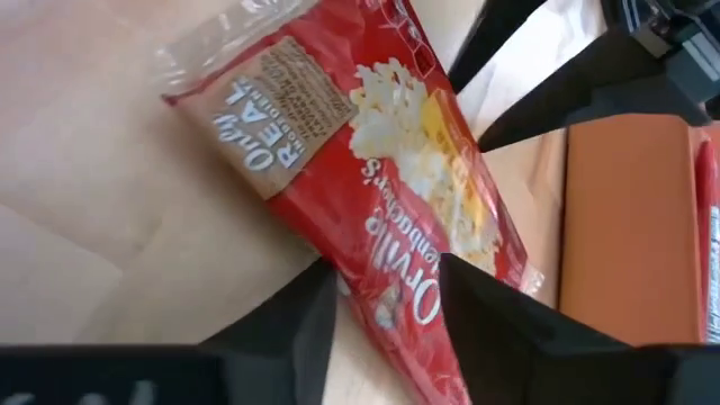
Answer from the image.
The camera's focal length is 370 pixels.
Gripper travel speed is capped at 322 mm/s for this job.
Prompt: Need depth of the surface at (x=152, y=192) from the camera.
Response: It's roughly 8.5cm from the lens.

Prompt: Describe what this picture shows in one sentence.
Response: A red Orville Redenbacher's popcorn packet lies on a light brown surface between black gripper fingers, with part of another black gripper and an orange-brown block-like object at the right.

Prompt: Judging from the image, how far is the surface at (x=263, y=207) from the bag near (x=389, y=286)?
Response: They're about 4.5cm apart.

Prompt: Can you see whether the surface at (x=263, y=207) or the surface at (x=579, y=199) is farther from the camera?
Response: The farther one is the surface at (x=579, y=199).

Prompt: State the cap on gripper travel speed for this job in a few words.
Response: 322 mm/s

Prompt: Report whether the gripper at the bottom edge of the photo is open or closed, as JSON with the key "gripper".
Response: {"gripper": "open"}

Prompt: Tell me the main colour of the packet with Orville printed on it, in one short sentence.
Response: The packet is mainly red.

